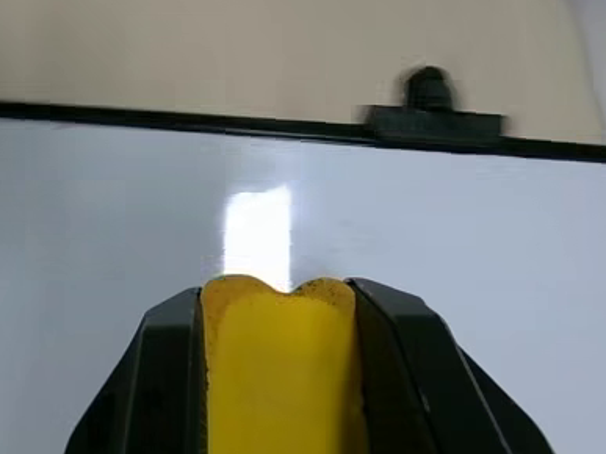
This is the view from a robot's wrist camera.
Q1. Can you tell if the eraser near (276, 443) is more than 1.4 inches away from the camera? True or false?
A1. True.

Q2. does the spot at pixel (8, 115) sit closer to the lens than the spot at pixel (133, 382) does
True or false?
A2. False.

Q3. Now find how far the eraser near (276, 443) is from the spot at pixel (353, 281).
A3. 1.2 inches.

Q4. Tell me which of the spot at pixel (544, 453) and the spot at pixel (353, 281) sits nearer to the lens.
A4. The spot at pixel (544, 453).

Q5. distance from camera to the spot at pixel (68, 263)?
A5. 4.1 inches.

